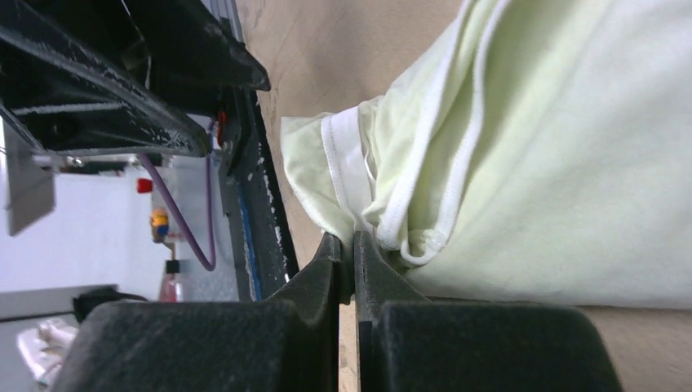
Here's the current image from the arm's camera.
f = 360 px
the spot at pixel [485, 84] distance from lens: 4 inches.
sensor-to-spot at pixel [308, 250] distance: 9 inches.
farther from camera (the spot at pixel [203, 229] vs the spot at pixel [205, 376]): The spot at pixel [203, 229].
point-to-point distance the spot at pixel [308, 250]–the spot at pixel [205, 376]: 8 inches.
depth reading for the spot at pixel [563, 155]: 3 inches.
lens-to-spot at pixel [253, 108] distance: 13 inches.
